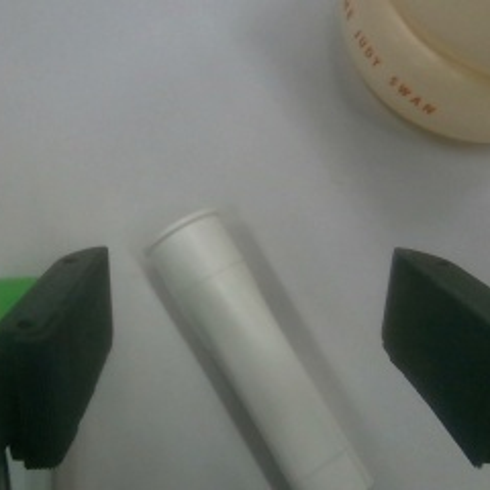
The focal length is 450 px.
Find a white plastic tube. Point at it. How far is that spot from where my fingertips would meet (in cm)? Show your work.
Where the fingertips would meet: pixel (242, 271), depth ≈ 11.2 cm
White plastic tube: pixel (194, 256), depth ≈ 12.7 cm
Ahead = object depth − fingertip depth = 12.7 − 11.2 = 1.5 cm
Right of the fingertips ≈ -1.2 cm
Down from the fingertips ≈ -0.3 cm
Straight-line distance = √(ahead² + right² + down²) = √(1.5² + (-1.2)² + (-0.3)²) = 1.9 cm
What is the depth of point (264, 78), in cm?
16.8
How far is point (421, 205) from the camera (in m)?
0.16
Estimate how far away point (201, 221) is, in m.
0.13
